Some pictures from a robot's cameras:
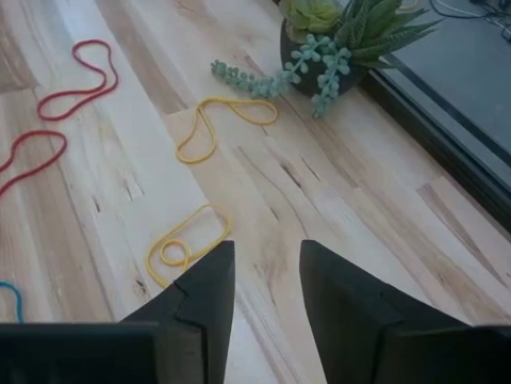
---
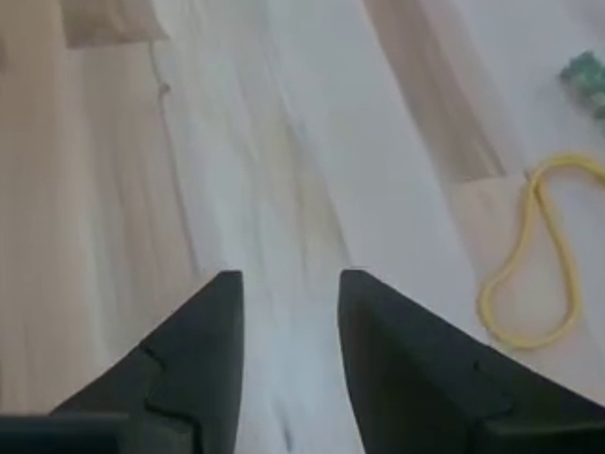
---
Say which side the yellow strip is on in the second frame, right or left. Right
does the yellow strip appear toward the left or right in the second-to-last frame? Left
